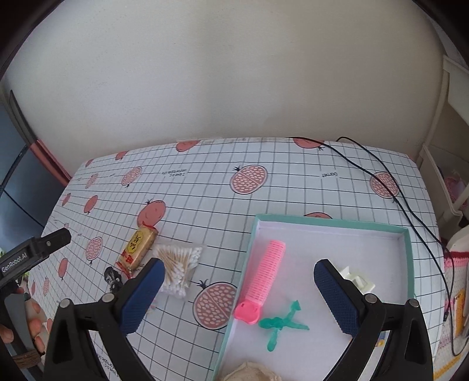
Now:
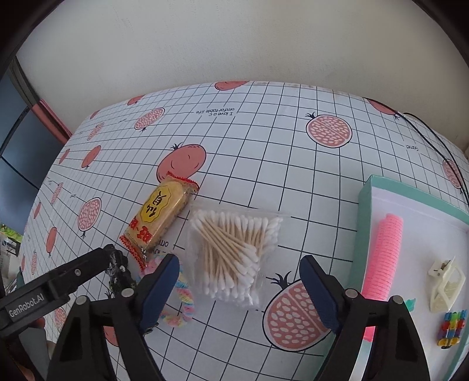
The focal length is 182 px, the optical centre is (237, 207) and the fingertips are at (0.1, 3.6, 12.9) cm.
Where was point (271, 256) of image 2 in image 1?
[196, 270]
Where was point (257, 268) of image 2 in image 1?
[182, 275]
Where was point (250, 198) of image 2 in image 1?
[188, 236]
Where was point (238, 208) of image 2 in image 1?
[179, 242]
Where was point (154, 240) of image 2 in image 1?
[135, 263]
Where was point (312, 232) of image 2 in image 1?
[222, 255]
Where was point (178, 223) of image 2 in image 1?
[149, 252]
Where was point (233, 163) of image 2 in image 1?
[180, 213]
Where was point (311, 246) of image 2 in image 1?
[221, 263]
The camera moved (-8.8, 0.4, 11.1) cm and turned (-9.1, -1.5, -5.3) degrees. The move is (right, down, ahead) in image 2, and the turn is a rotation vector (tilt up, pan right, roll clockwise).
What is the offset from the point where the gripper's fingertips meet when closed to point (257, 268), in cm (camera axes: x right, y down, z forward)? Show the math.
In image 1: (182, 275)
Lens distortion: too large to triangulate
Estimated depth ≈ 14.2 cm
Right of the camera ≈ 1.6 cm
Down from the camera ≈ 5.1 cm
From the fingertips = (right, down, depth) - fingertips = (1.6, 5.1, 14.2) - (0.1, 3.6, 12.9) = (1.5, 1.5, 1.3) cm
Would closing now pinch that exact spot? maybe
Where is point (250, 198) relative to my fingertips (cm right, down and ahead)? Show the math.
In image 1: (188, 236)
Lens distortion: small
Without the rotation = (188, 236) rotated by (9.1, 1.5, 5.3) degrees = (192, 202)
Disparity in x = 192 - 250 = -58 px
Pixels from centre = 192 - 237 = -45 px
Depth = (focal length * move right - pixels from centre * move ahead) / disparity = (182 * (-8.8) - (-45) * 11.1) / (-58) = (-1601.6 - (-499.5)) / (-58) = -1102.1 / (-58) = 19.0 cm
Right of the camera = (x - centre x) * depth / focal length = (250 - 237) * 19.0 / 182 = 1.4 cm
Down from the camera = (y - centre y) * depth / focal length = (198 - 207) * 19.0 / 182 = -0.9 cm
From the fingertips = (right, down, depth) - fingertips = (1.4, -0.9, 19.0) - (0.1, 3.6, 12.9) = (1.3, -4.5, 6.1) cm
Would closing now pinch that exact spot? no
